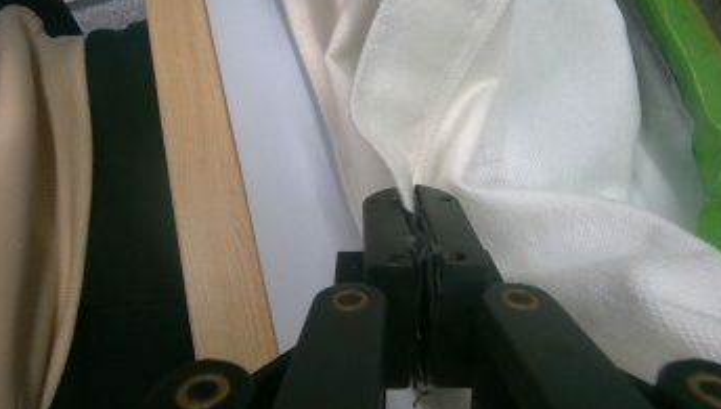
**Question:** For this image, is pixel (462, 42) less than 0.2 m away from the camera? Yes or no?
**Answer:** yes

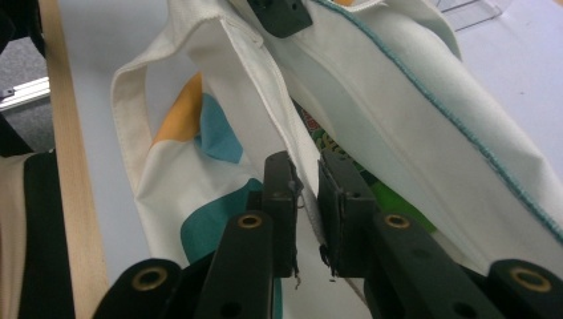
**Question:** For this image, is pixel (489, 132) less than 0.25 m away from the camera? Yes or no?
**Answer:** yes

